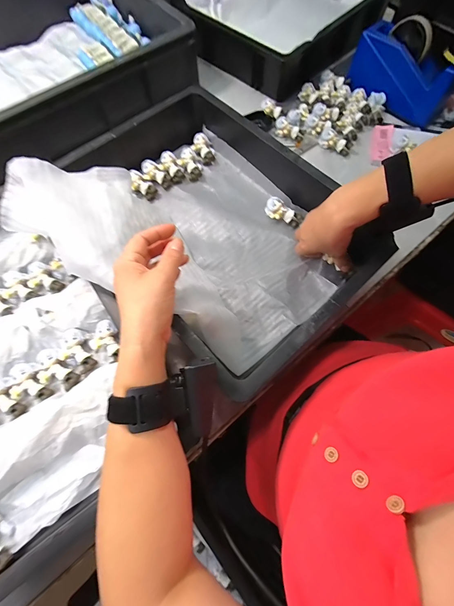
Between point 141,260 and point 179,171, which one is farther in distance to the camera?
point 179,171

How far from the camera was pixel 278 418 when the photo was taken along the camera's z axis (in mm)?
377

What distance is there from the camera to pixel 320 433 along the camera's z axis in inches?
9.92

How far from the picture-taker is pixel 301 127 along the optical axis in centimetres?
53.1

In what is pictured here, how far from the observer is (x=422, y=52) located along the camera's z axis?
1.482 feet

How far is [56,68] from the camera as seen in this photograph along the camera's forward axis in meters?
0.56

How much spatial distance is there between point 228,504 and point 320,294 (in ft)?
1.42

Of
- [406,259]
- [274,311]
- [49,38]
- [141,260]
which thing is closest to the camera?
[141,260]

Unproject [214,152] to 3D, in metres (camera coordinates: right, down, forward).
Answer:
(-0.024, -0.290, 0.515)

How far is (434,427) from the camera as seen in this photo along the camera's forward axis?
179mm

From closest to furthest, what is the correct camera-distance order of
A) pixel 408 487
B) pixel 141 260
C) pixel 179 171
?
pixel 408 487 → pixel 141 260 → pixel 179 171

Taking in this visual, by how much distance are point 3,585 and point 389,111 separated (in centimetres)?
83.3

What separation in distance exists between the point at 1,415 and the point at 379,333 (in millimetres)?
865

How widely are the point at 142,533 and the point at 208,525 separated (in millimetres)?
407

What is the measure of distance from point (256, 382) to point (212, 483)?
1.208 feet

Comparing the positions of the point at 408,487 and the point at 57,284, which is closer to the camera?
the point at 408,487

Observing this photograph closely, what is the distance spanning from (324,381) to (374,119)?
500 millimetres

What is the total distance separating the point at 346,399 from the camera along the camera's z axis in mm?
262

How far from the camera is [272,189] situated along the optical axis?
18.47 inches

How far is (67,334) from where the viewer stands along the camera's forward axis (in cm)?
36.5

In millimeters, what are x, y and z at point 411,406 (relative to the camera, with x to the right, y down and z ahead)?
(134, 75, 196)

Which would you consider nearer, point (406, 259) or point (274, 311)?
point (274, 311)

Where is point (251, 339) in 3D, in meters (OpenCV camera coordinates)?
(0.036, 0.052, 0.390)
